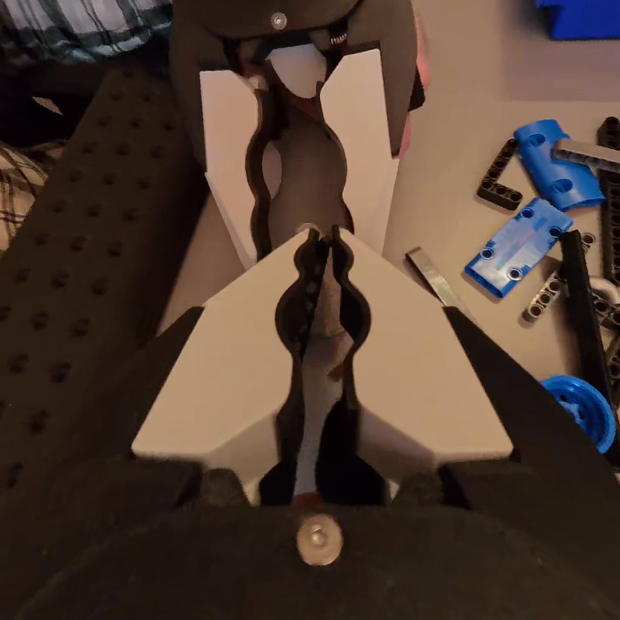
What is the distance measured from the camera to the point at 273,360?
8.2 centimetres

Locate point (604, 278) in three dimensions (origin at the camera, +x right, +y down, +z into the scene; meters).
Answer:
(0.140, -0.016, 0.180)

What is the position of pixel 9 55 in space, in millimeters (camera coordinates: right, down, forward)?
(-231, -197, 289)

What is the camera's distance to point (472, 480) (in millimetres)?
62

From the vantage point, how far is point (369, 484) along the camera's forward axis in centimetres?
17.4

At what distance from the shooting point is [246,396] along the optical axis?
0.075 metres

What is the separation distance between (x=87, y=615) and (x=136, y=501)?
0.015 m

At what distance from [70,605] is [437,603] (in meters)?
0.041

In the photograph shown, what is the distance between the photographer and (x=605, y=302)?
0.174 meters

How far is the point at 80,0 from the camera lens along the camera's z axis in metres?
0.236

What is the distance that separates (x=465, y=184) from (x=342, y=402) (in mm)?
137

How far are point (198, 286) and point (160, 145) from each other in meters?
0.091

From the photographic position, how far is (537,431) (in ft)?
0.224

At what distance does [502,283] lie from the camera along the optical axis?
18.5 centimetres

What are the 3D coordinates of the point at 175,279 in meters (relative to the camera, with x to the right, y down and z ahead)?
(-0.074, -0.019, 0.219)

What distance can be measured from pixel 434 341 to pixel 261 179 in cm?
12.5

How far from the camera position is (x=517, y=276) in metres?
0.186
